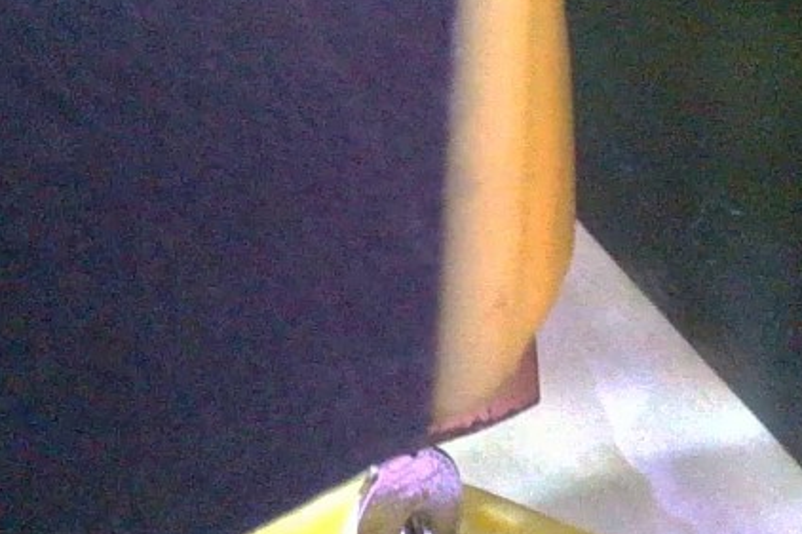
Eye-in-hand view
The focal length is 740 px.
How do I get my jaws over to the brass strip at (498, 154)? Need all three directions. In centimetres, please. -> 0 centimetres to the right, then 6 centimetres up, then 4 centimetres back
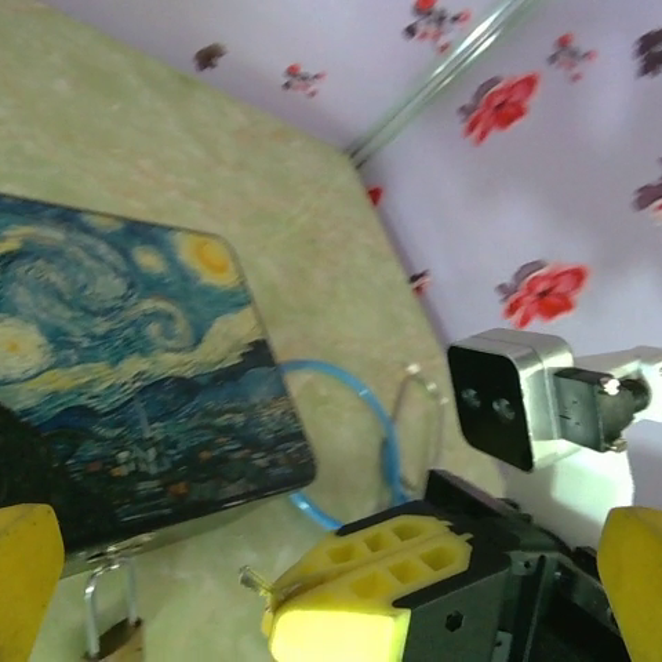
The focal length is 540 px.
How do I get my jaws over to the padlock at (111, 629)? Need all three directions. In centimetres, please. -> 10 centimetres to the left, then 18 centimetres down, then 8 centimetres forward
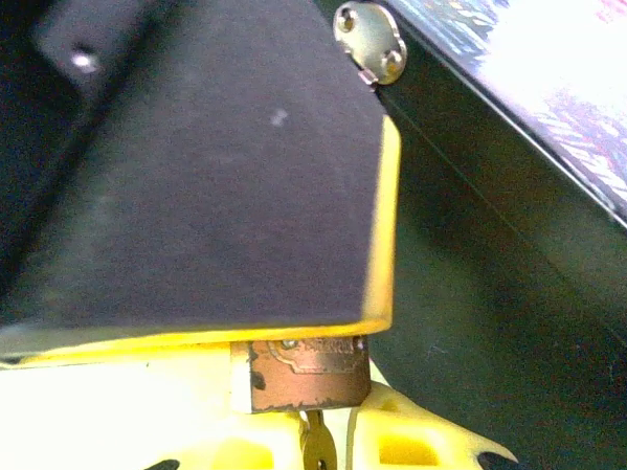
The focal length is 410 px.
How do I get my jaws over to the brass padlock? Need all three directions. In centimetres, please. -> 0 centimetres to the left, then 2 centimetres up, then 1 centimetre back
